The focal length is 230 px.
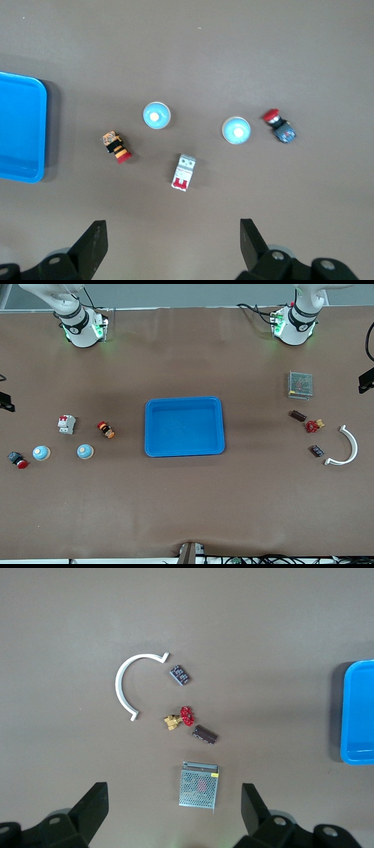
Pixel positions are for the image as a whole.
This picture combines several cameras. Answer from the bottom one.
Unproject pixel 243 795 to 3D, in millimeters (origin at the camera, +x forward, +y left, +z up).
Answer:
(145, -35, -55)

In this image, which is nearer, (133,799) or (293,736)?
(293,736)

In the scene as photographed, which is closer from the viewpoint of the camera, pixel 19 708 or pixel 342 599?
pixel 342 599

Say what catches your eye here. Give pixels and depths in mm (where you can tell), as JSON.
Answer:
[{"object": "blue tray", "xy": [357, 714], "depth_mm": 574}, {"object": "metal mesh box", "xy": [198, 785]}, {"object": "capacitor", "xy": [204, 735], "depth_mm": 593}]

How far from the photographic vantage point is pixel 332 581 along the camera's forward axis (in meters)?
0.516

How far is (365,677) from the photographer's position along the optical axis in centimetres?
55.3

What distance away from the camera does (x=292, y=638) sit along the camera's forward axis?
54.8 cm

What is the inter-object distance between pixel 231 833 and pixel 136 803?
29.9cm

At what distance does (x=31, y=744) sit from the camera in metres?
0.655

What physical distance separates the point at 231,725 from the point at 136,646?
32.1cm

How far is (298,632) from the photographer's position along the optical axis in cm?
54.4

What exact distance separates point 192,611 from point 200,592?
0.047 m

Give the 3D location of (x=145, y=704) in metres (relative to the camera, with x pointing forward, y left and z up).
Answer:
(0.608, 0.117, 0.017)

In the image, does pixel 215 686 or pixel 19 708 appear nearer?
pixel 215 686

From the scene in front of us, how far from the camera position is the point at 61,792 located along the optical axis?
26.94 inches

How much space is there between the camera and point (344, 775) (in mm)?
616

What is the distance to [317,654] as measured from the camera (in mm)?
552

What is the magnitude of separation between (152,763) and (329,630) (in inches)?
22.42
